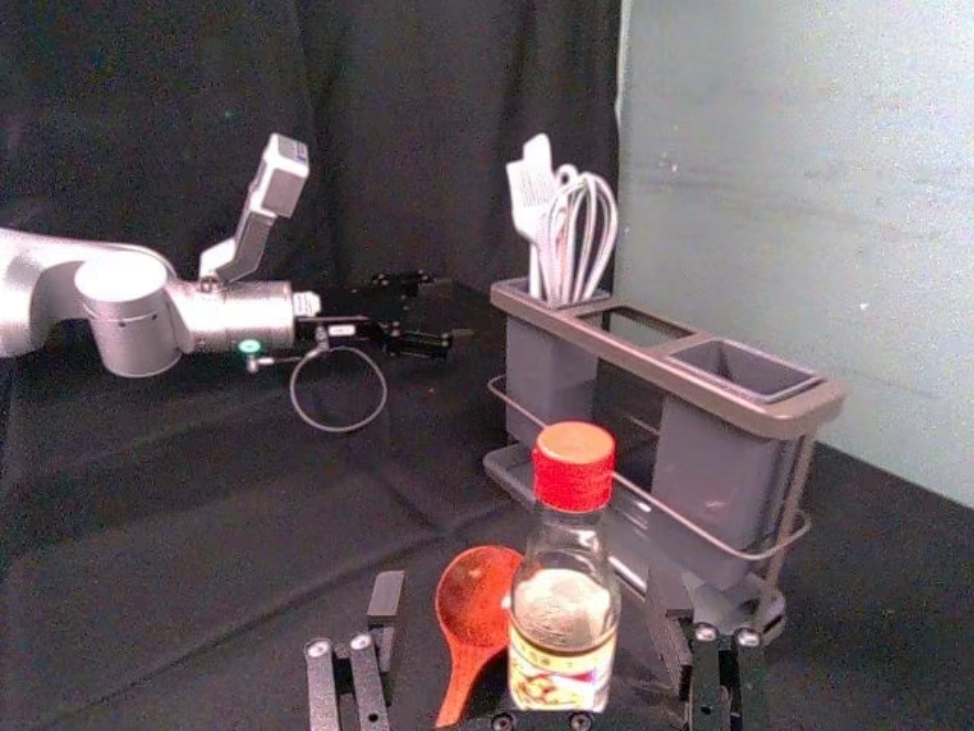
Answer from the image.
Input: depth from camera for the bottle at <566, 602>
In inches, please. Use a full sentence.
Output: The distance from the camera to the bottle at <566, 602> is 8.7 inches.
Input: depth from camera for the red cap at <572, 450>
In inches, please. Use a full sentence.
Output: The distance from the camera to the red cap at <572, 450> is 8.6 inches.
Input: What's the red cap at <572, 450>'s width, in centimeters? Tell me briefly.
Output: In reality, the red cap at <572, 450> is 2.8 centimeters wide.
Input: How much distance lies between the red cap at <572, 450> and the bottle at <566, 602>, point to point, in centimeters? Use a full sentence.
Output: A string stretched from the red cap at <572, 450> to the bottle at <566, 602> would measure 5.7 centimeters.
